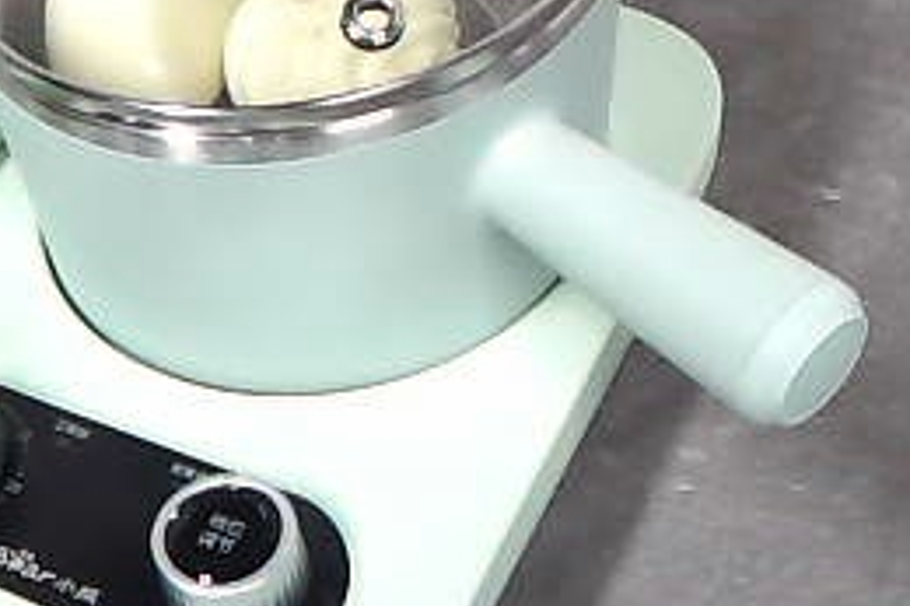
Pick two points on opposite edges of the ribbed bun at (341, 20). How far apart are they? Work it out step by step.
Real size: about 5.2 cm
Endpoints: (226, 35), (456, 6)
Size in pixels = sqrt((456 - 226)^2 + (35 - 6)^2) = 232 px
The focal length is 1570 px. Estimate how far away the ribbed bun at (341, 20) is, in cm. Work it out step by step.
Depth = focal length * real size / size in pixels = 1570 * 5.2 / 232 = 35.2 cm
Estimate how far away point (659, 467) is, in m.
0.421
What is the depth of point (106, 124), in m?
0.328
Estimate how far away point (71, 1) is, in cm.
38.2
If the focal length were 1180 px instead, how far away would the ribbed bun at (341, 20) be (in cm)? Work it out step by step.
Depth = focal length * real size / size in pixels = 1180 * 5.2 / 232 = 26.4 cm
